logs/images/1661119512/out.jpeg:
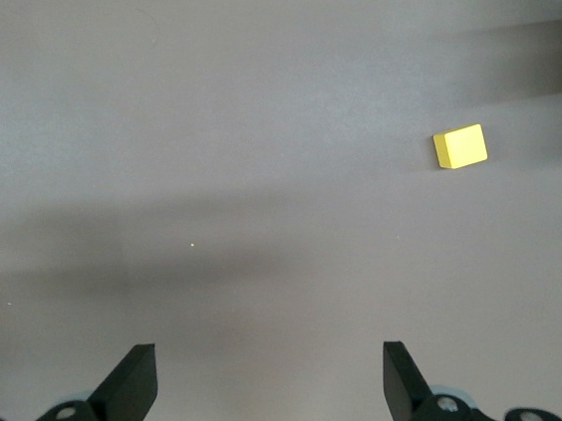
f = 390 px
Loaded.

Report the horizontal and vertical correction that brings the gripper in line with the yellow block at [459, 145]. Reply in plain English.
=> Approximately 23.3 centimetres to the right and 10.4 centimetres up.
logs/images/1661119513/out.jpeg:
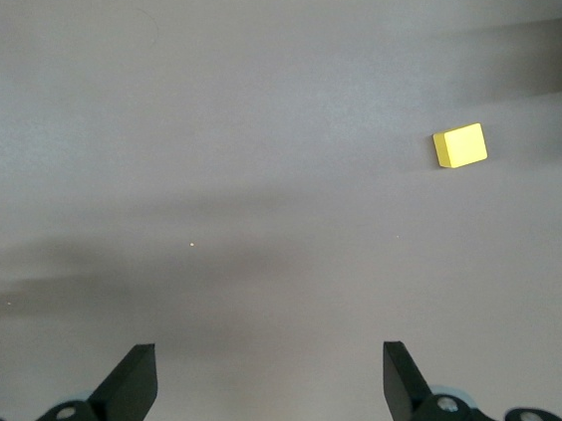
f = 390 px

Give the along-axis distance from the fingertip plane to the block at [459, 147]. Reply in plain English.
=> Something like 36.3 centimetres.
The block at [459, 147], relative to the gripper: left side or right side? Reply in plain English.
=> Right, I think.
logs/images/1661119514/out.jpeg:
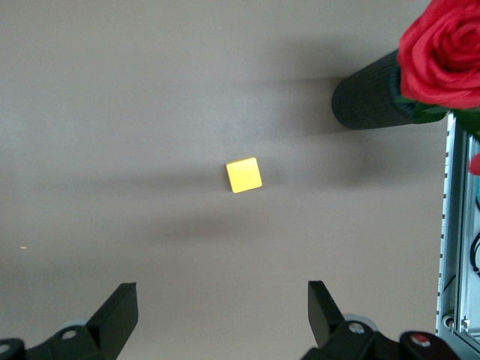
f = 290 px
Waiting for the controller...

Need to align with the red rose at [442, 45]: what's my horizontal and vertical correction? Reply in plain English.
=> Roughly 18.9 centimetres to the right and 16.8 centimetres up.
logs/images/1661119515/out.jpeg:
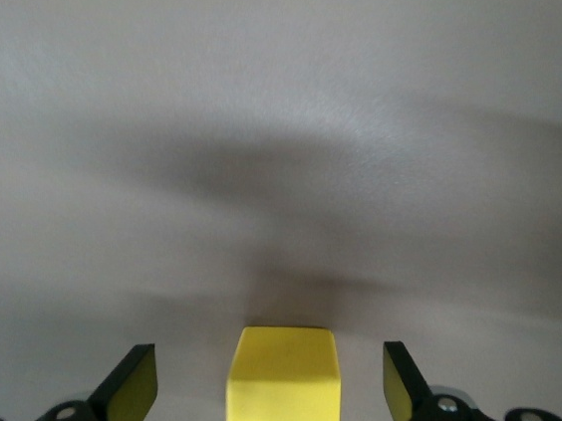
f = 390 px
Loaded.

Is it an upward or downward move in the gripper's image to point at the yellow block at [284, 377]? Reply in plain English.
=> Down in the wrist-cam view.
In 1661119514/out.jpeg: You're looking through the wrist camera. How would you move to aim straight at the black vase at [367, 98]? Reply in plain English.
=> Jog 18.4 centimetres to the right and 14.4 centimetres up.
